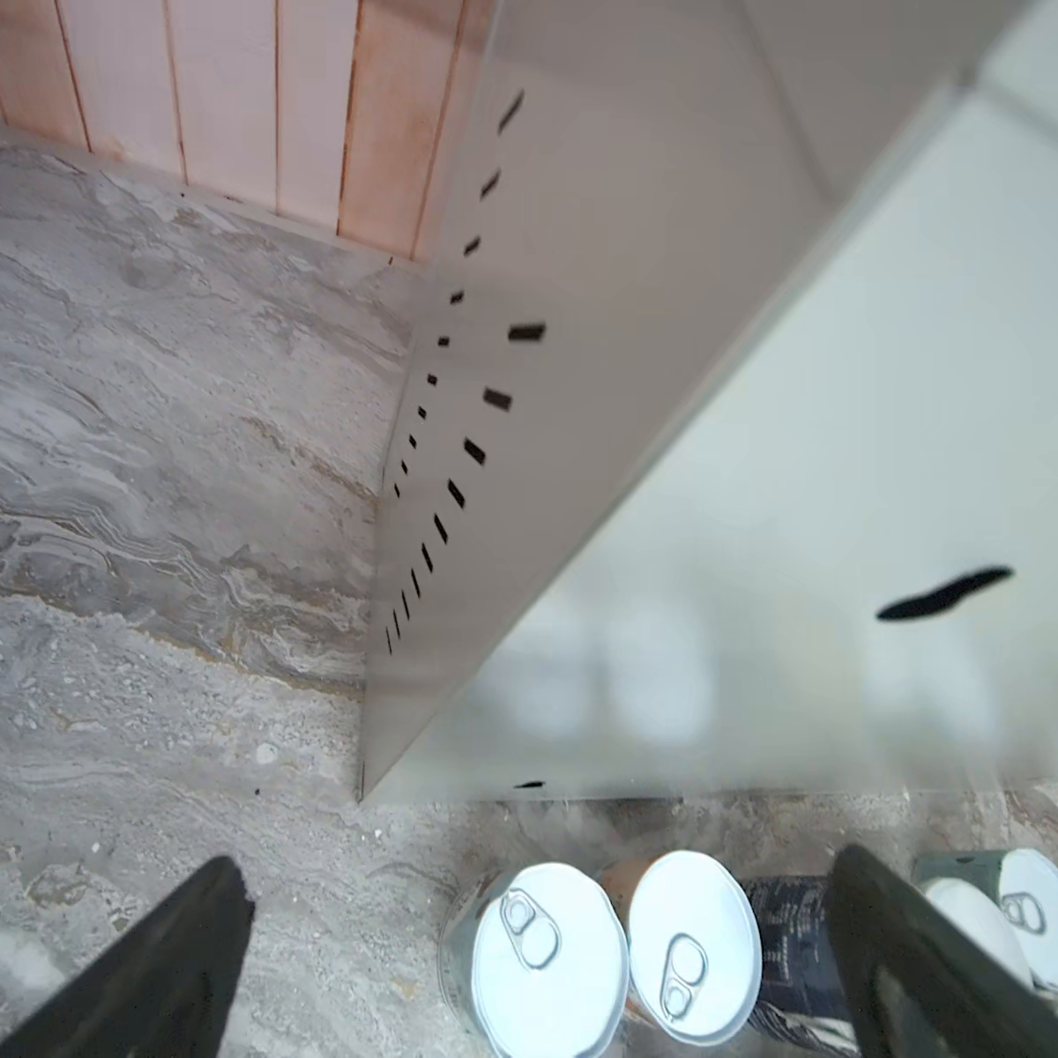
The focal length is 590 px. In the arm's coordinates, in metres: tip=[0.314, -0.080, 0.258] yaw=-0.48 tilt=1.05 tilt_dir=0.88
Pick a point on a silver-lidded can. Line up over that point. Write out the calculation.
Silver-lidded can: at (531, 938)
Where the gripper would land: (355, 919)
Gap right in the picture: about 0.071 m
Gap up in the picture: about -0.008 m
Picture right, in the arm's axes = (cos(yaw), sin(yaw)) = (cos(-0.48), sin(-0.48)) = (0.887, -0.462)
Picture up, in the arm's axes = (-sin(yaw), cos(yaw)) = (0.462, 0.887)
Move = gap right * picture right + gap up * picture up = 0.071 * (0.887, -0.462) + (-0.008) * (0.462, 0.887) = (0.059, -0.040) m
New position = tip + move = (0.314, -0.080) + (0.059, -0.040) = (0.373, -0.120) m
Length of the move = sqrt(0.059^2 + (-0.040)^2) = 0.071 m
Lined up before moving (within 0.02 m)? 0.071 >= 0.02, so no
